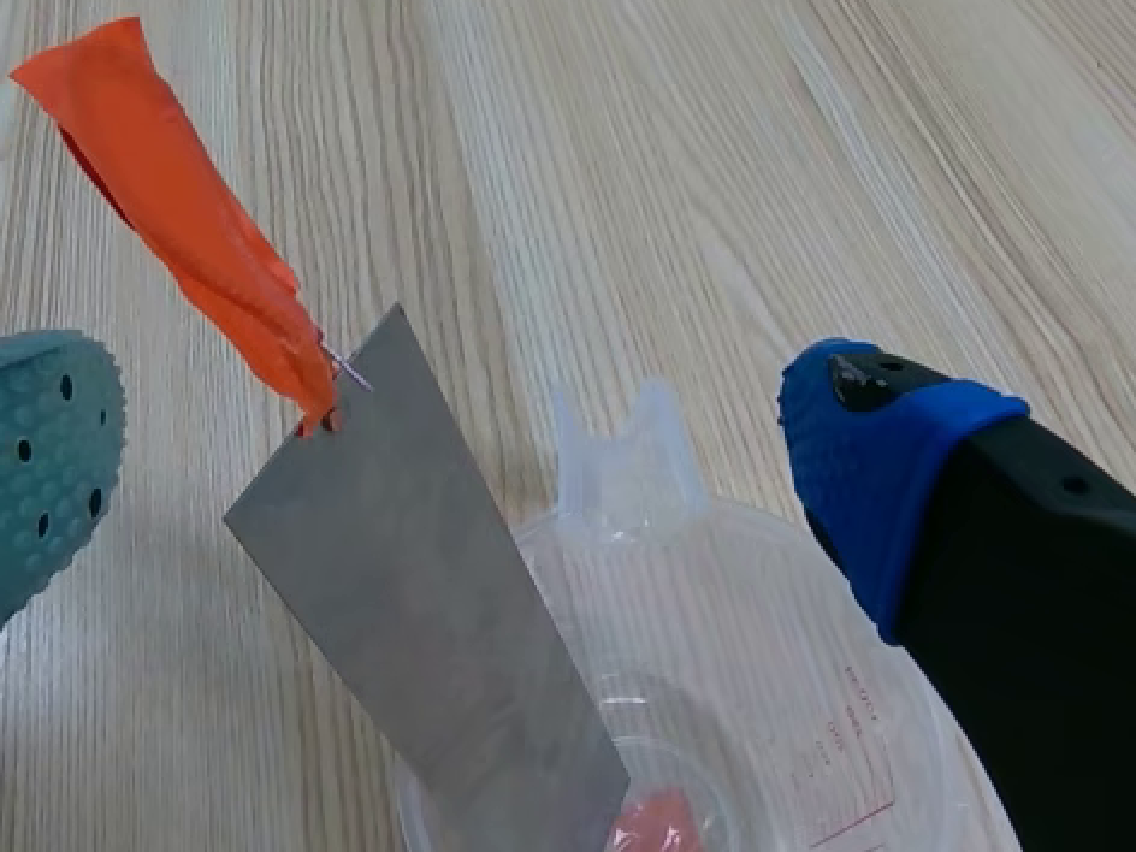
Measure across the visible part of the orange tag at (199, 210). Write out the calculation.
Actual span ≈ 5.0 cm
Edge pixels: (70, 42), (333, 383)
Span in the image = √((333 − 70)² + (383 − 42)²) = 431 px
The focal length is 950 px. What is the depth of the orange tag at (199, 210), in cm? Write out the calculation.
Depth = focal length × actual span ÷ span in the image = 950 × 5.0 ÷ 431 = 11.0 cm
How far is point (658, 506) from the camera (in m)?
0.271
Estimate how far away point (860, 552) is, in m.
0.105
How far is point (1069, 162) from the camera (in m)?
0.343
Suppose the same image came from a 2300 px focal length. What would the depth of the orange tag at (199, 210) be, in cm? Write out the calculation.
Depth = focal length × actual span ÷ span in the image = 2300 × 5.0 ÷ 431 = 26.7 cm
